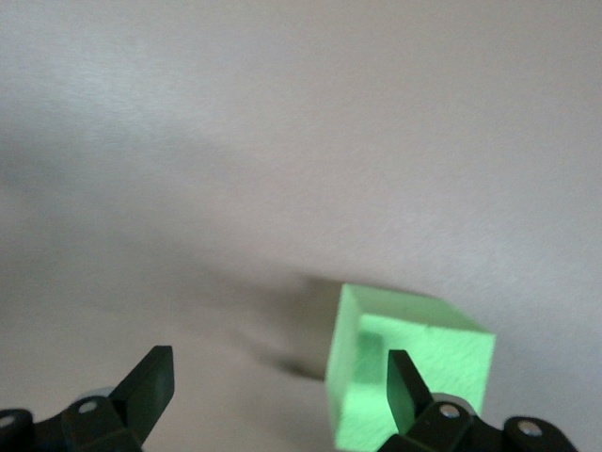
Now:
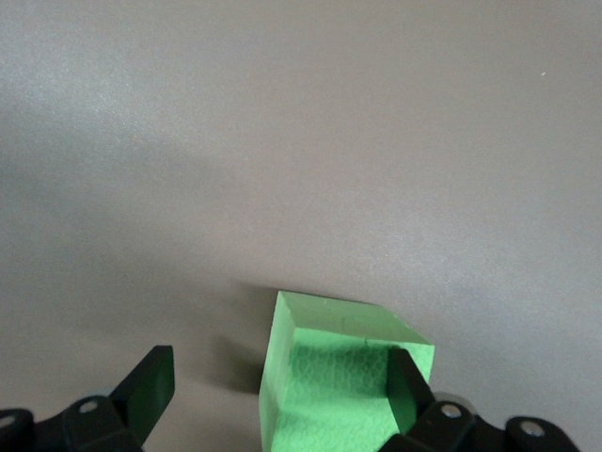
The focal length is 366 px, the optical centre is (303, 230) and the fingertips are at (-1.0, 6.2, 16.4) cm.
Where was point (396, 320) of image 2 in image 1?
[457, 311]
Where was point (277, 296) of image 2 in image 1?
[342, 287]
